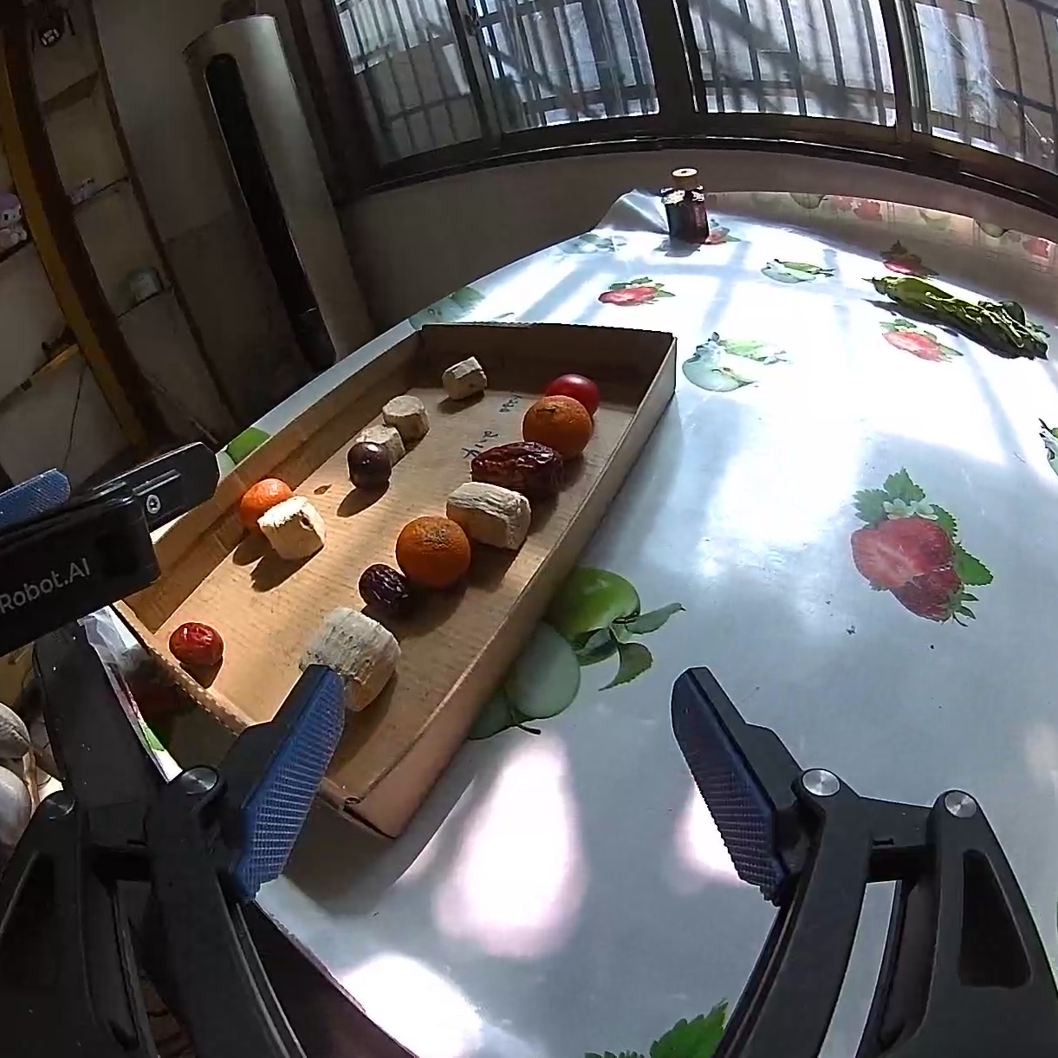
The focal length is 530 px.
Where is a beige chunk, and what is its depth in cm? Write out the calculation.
Location: (496, 516)
Opposite edges: (446, 502), (528, 526)
Size in pixels = sqrt((528 - 446)^2 + (526 - 502)^2) = 85 px
Physical size: about 3.7 cm
Distance = focal length * physical size / size in pixels = 530 * 3.7 / 85 = 23.1 cm
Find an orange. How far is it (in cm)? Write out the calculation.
Location: (434, 547)
Opposite edges: (395, 551), (470, 551)
Size in pixels = 470 - 395 = 75 px
Physical size: about 3.2 cm
Distance = focal length * physical size / size in pixels = 530 * 3.2 / 75 = 22.6 cm
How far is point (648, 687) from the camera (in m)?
0.178
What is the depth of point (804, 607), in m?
0.184
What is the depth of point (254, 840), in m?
0.065
